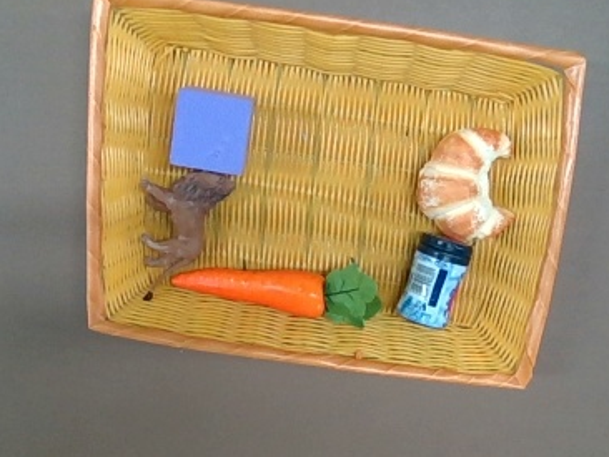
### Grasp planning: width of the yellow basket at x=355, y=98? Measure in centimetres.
~39.4 centimetres

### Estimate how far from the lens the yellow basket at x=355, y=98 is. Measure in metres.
~0.564 metres

